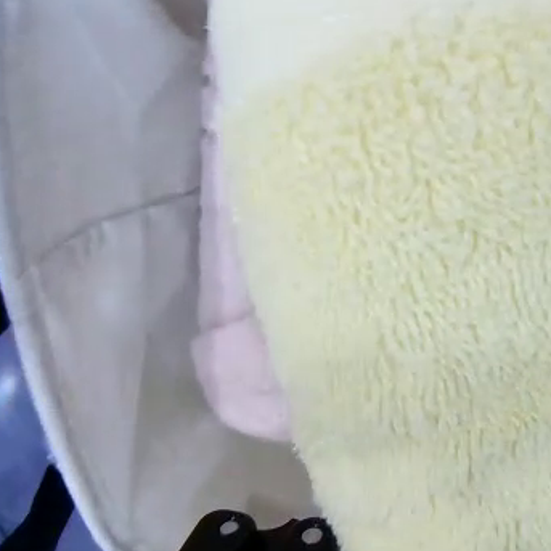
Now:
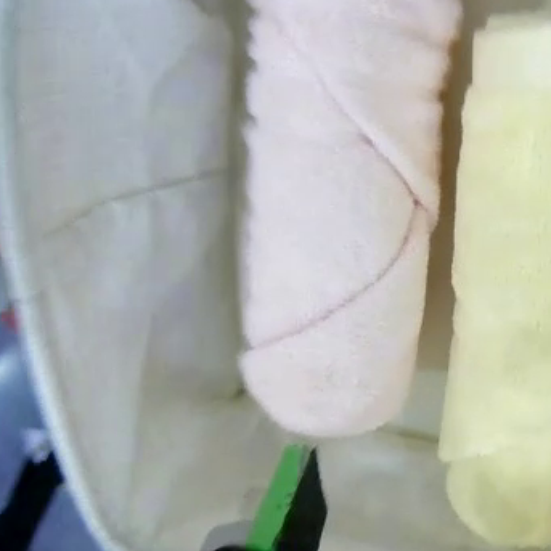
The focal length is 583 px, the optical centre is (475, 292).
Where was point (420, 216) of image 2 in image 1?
moved
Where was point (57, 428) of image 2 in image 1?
[55, 442]
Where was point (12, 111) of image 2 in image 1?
[2, 141]
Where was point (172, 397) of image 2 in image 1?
[173, 409]
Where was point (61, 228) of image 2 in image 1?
[55, 250]
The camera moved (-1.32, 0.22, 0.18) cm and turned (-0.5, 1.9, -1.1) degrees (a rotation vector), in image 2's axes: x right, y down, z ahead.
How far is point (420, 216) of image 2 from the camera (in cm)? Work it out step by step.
Match in image 1: it moved, so can't triangulate
Estimated depth ≈ 20.8 cm
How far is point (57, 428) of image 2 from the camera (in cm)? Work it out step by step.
Match in image 1: (55, 442)
Lens distortion: too large to triangulate
Estimated depth ≈ 16.2 cm
